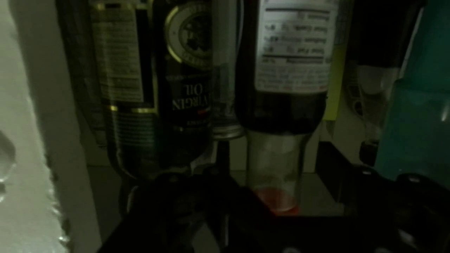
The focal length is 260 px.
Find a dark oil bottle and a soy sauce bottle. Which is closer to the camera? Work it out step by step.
Dark oil bottle: at (190, 91), depth ≈ 14.0 cm
Soy sauce bottle: at (288, 109), depth ≈ 12.0 cm
Comparison: 12.0 < 14.0
Closer to the camera: soy sauce bottle
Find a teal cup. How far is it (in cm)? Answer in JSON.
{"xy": [414, 133], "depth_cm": 14.9}
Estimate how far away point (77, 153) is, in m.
0.108
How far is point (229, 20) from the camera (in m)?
0.157
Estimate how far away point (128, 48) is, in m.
0.126
